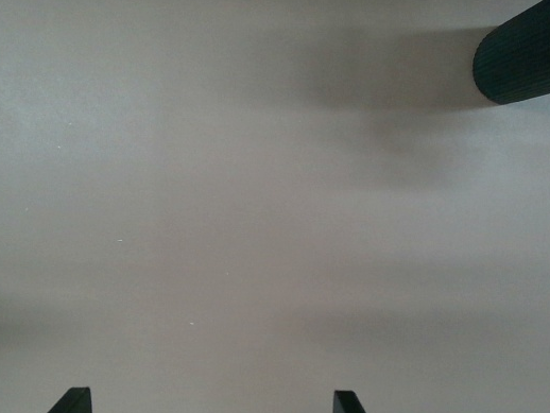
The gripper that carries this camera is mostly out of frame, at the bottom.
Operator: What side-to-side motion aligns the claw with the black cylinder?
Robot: 292mm right
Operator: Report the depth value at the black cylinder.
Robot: 398mm
